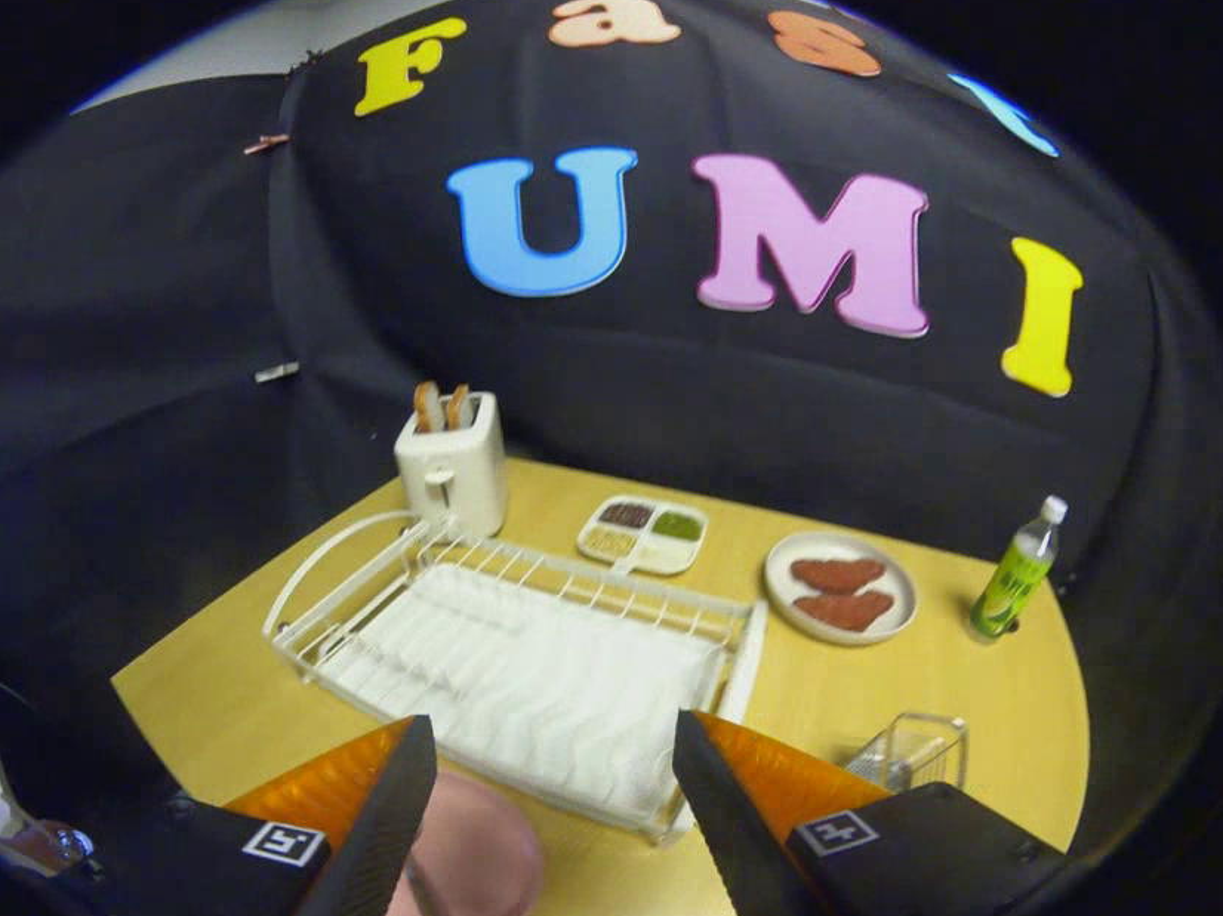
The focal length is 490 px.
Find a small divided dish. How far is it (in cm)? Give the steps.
Location: (644, 534)
Opposite edges: (587, 524), (700, 547)
Size in pixels = sqrt((700 - 587)^2 + (547 - 524)^2) = 115 px
Physical size ≈ 15.5 cm
Depth = focal length * physical size / size in pixels = 490 * 15.5 / 115 = 66.0 cm
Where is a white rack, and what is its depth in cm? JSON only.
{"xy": [514, 647], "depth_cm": 47.2}
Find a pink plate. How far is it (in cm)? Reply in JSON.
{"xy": [481, 863], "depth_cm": 26.1}
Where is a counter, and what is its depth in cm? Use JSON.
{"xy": [929, 675], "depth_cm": 38.8}
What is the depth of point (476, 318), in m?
0.75
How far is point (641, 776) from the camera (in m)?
0.33
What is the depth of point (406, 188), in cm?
62.2
